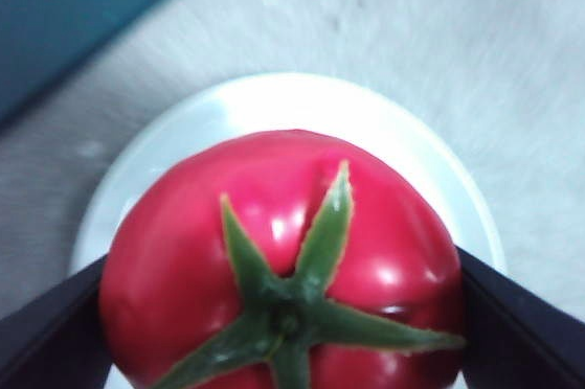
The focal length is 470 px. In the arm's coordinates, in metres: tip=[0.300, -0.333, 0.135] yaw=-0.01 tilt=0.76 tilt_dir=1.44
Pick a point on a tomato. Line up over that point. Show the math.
Tomato: pixel (283, 265)
Spot straight below the gripper: (290, 253)
Gap right in the picture ≈ -0.005 m
Gap up in the picture ≈ -0.008 m
Picture right, in the arm's axes = (cos(yaw), sin(yaw)) = (cos(-0.01), sin(-0.01)) = (1.000, -0.010)
Picture up, in the arm's axes = (-sin(yaw), cos(yaw)) = (0.010, 1.000)
Move = gap right * picture right + gap up * picture up = -0.005 * (1.000, -0.010) + (-0.008) * (0.010, 1.000) = (-0.005, -0.008) m
New position = tip + move = (0.300, -0.333) + (-0.005, -0.008) = (0.295, -0.341) m
Distance to move = sqrt((-0.005)^2 + (-0.008)^2) = 0.009 m
Lined up to begin with (within 0.02 m)? 0.009 < 0.02, so yes
